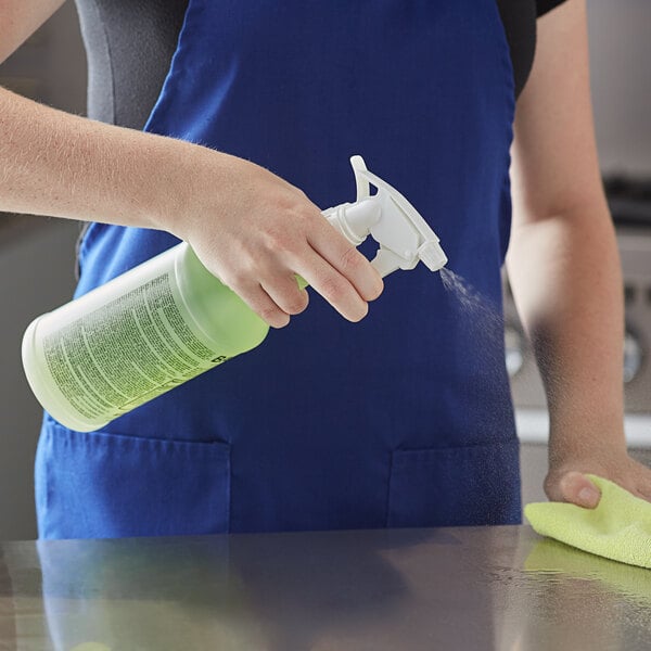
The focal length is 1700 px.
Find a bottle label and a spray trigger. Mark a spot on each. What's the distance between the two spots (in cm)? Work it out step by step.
Bottle label: pixel (126, 352), depth ≈ 115.5 cm
Spray trigger: pixel (386, 225), depth ≈ 113.7 cm
Gap in the image plane ≈ 19.6 cm
Depth gap = 115.5 - 113.7 = 1.8 cm
Total distance = √(gap in the image plane² + depth gap²) = √(19.6² + 1.8²) = 19.7 cm
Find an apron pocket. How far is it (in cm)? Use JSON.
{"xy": [129, 486], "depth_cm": 133.7}
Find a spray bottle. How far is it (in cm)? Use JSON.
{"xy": [186, 316], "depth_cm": 114.1}
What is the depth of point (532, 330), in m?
1.484
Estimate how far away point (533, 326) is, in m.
1.480
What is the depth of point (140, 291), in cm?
115.8
